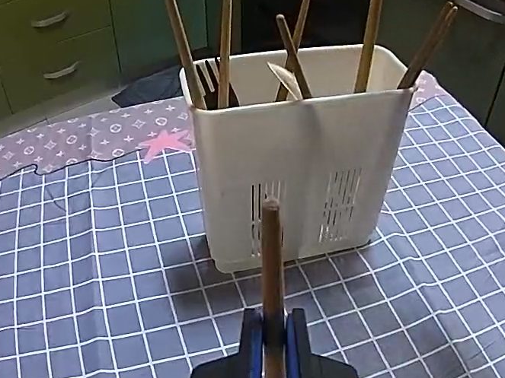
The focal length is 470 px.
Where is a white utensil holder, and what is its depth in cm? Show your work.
Pixel: (323, 156)
Opposite edges: (196, 168), (399, 143)
Apparent span = sqrt((399 - 196)^2 + (168 - 143)^2) = 205 px
Physical span: about 13.6 cm
Depth = focal length * physical span / apparent span = 470 * 13.6 / 205 = 31.2 cm
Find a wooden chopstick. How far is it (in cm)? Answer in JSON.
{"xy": [196, 90], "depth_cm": 28.1}
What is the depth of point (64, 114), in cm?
172.9
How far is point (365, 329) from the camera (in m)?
0.337
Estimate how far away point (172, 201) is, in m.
0.426
